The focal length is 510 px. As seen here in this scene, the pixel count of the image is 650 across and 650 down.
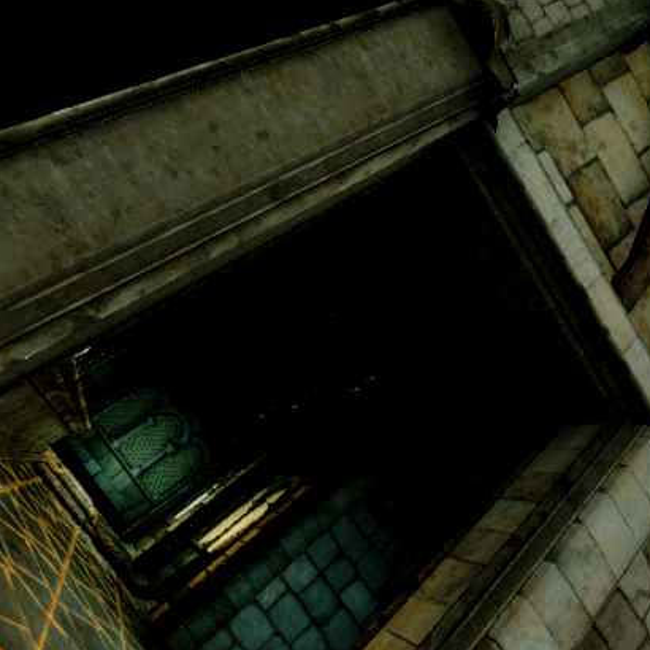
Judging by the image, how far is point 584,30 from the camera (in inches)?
165

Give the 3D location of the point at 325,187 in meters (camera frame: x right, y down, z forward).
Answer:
(0.01, -0.75, 2.93)

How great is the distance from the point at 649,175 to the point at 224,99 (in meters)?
4.31

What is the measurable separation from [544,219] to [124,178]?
2.83m

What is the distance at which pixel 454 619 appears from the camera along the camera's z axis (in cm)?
285

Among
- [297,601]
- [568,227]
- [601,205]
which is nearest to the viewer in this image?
[568,227]

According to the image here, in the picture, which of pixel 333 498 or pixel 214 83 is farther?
pixel 333 498

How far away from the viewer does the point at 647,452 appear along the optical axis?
3.61m

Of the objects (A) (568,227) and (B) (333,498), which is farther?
(B) (333,498)

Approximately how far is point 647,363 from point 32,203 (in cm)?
421

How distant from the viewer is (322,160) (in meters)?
2.89

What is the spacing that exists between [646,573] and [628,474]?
138 cm

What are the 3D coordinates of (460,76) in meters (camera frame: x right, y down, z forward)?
(0.86, -1.54, 3.34)

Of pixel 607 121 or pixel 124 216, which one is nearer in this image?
pixel 124 216

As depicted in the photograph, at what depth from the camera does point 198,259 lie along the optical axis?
2.55 meters

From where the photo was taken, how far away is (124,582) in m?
7.47

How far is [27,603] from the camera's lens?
282cm

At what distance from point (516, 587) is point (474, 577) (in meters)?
0.25

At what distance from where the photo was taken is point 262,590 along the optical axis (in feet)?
20.1

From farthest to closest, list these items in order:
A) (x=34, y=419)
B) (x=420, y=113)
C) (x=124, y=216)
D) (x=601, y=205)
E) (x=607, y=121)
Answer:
(x=34, y=419) > (x=607, y=121) > (x=601, y=205) > (x=420, y=113) > (x=124, y=216)

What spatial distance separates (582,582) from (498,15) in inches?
143

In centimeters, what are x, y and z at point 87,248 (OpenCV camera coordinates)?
(-97, -30, 218)

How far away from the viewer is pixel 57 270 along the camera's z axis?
2.13 meters
